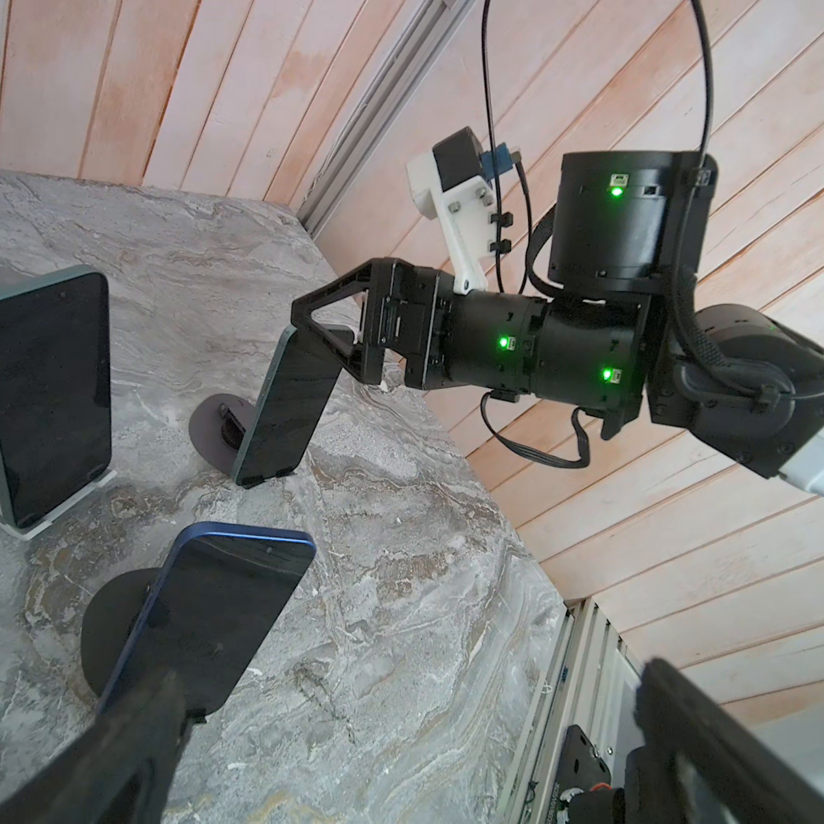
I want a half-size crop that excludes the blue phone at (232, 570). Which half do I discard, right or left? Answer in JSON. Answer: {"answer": "left"}
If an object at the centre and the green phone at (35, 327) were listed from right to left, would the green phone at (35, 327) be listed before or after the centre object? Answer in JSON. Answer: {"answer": "after"}
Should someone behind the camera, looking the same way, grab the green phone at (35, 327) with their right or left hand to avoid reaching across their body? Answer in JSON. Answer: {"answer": "left"}
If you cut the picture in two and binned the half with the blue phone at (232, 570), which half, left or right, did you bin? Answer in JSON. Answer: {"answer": "left"}
